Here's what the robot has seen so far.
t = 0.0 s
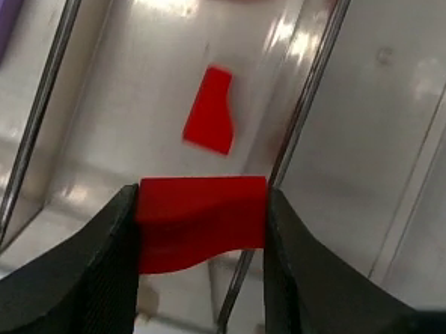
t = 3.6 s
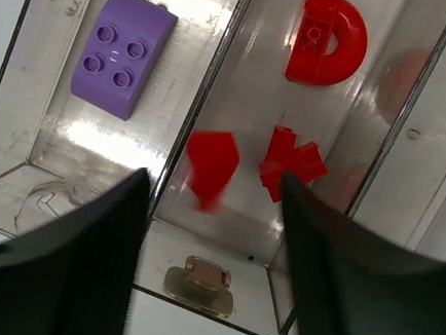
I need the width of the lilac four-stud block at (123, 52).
roughly 0.034 metres
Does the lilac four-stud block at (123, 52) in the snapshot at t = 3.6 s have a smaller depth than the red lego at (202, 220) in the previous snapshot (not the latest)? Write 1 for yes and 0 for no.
0
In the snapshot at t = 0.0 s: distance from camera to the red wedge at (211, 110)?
roughly 0.229 metres
